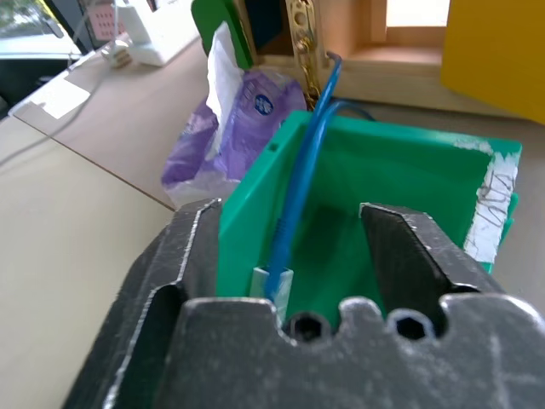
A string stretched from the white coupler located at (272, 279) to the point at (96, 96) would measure 0.47 meters.
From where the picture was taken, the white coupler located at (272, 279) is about 0.17 meters away.
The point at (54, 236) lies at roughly 0.33 meters from the camera.
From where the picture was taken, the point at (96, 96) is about 0.51 meters away.
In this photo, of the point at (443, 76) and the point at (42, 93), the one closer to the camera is the point at (443, 76).
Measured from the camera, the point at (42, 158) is 0.44 meters away.
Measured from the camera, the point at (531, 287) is 0.17 meters away.
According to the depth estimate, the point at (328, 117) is 0.20 meters from the camera.
